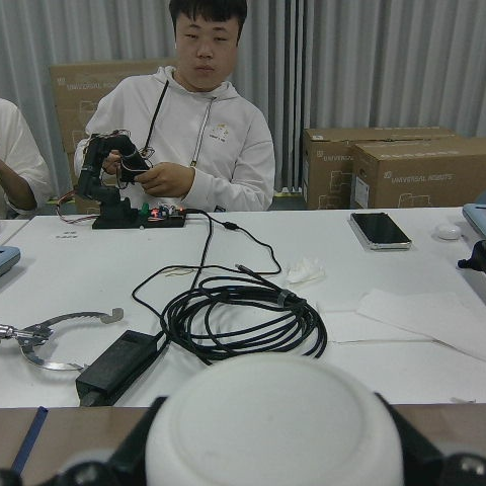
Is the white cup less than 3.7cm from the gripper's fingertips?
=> Nope
